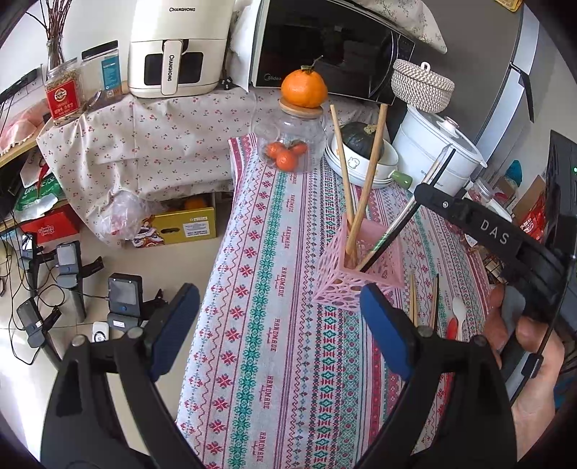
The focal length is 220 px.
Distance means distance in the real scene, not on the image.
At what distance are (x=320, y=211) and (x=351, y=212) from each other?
145 mm

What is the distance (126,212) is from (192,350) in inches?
14.09

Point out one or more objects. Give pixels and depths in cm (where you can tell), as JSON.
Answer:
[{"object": "glass jar", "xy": [288, 144]}, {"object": "pink lattice holder", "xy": [360, 274], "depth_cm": 19.1}, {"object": "table", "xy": [288, 324], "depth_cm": 24.6}]

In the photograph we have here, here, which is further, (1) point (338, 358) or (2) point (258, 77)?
(2) point (258, 77)

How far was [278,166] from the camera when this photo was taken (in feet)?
1.342

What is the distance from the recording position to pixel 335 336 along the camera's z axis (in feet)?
0.798

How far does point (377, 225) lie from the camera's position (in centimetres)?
23.5

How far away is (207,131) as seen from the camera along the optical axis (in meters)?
0.467

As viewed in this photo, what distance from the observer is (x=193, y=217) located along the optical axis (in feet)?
1.844

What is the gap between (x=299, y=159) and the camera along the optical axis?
411 mm

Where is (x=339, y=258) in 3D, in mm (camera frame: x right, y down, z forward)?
(57, 29, 199)

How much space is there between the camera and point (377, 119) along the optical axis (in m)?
0.636

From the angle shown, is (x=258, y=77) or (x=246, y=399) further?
(x=258, y=77)

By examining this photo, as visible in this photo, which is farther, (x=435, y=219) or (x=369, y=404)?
(x=435, y=219)

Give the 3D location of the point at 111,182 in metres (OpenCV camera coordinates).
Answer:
(-0.422, -0.113, 0.435)

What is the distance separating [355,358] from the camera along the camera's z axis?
0.743ft

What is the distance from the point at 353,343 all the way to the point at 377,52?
0.633 meters
